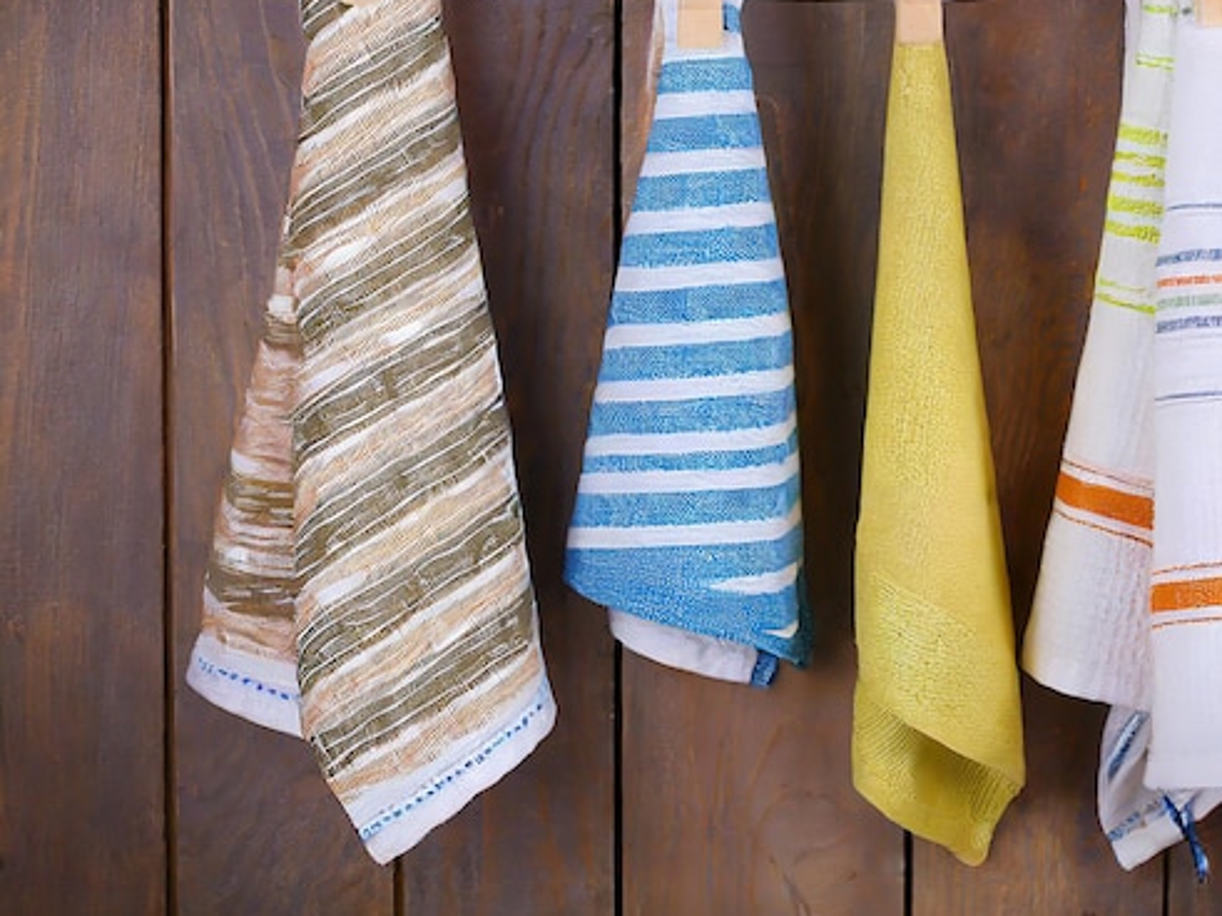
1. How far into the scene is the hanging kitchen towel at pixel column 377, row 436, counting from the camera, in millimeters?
872 mm
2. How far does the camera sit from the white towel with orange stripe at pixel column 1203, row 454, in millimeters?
862 mm
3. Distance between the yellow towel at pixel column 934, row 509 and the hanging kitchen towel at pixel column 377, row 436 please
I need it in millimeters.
185 mm
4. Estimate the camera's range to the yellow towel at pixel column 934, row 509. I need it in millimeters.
890 mm
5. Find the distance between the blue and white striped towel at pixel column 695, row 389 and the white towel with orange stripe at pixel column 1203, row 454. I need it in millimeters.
169 mm
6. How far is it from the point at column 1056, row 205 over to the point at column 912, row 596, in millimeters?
170 mm
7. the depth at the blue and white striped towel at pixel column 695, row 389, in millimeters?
895 mm
